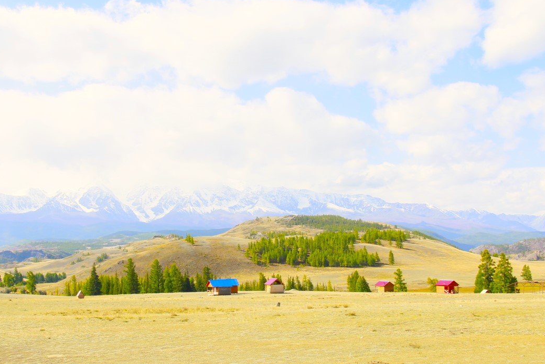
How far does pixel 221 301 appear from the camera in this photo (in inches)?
2489

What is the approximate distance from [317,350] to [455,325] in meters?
11.9

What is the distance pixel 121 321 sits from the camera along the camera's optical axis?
37202 mm

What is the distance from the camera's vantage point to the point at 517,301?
49508mm

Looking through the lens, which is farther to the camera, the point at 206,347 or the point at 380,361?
the point at 206,347

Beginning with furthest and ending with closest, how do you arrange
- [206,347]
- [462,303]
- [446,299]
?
[446,299], [462,303], [206,347]

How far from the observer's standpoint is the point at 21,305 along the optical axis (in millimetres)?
58234

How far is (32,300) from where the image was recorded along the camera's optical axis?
6879 cm

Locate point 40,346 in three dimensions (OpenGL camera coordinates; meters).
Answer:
(-12.58, -8.98, -24.38)

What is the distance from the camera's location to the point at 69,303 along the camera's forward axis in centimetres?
6210

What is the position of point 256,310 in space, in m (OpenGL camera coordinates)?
(-1.73, -12.50, -46.29)

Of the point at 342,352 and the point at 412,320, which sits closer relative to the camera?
the point at 342,352

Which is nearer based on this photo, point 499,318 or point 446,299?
point 499,318

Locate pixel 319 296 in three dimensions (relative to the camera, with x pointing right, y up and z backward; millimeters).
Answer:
(6506, -17290, -73171)

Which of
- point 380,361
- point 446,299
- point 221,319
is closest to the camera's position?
point 380,361

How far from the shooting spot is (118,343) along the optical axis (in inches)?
1003

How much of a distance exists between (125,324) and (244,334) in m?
11.1

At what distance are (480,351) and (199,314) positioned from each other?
26681 millimetres

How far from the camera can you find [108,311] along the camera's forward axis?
4702cm

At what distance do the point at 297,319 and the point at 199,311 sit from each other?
1440cm

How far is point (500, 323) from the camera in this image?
31691mm

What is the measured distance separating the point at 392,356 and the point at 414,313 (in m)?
17.3

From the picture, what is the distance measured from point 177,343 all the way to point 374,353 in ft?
33.6
